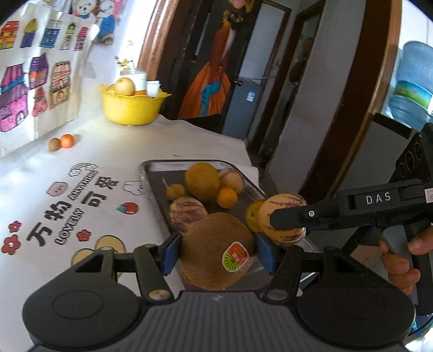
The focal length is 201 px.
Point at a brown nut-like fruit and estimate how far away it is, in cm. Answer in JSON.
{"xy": [55, 144], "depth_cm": 30.0}
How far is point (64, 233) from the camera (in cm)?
18.2
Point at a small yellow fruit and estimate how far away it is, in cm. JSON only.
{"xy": [175, 191], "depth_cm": 28.8}
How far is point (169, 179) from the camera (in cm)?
34.7
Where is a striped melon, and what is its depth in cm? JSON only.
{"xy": [187, 214], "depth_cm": 22.3}
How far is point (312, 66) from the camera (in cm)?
126.7
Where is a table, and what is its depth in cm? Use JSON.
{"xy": [114, 152], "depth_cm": 37.3}
